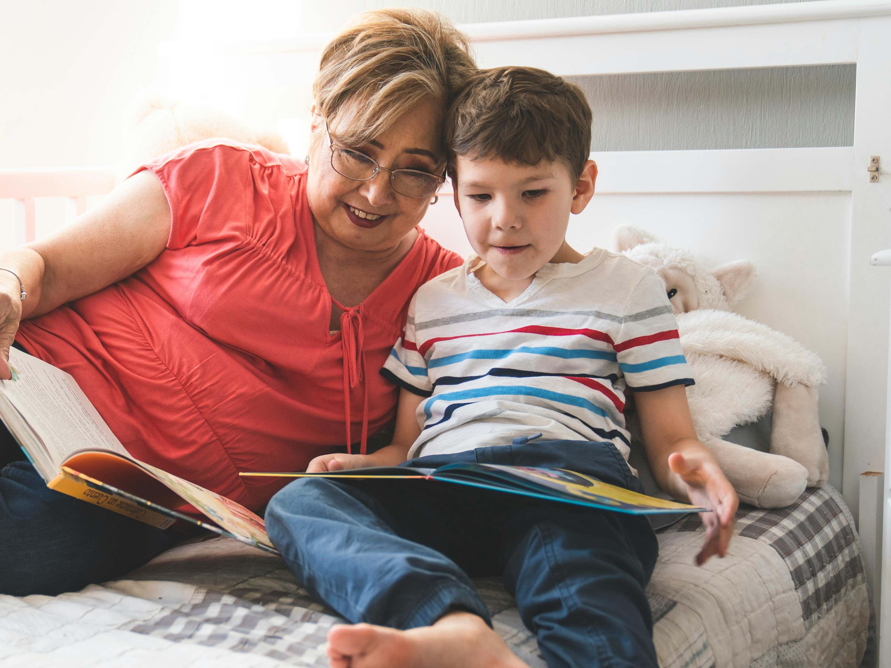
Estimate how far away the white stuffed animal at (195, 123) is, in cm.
149.1
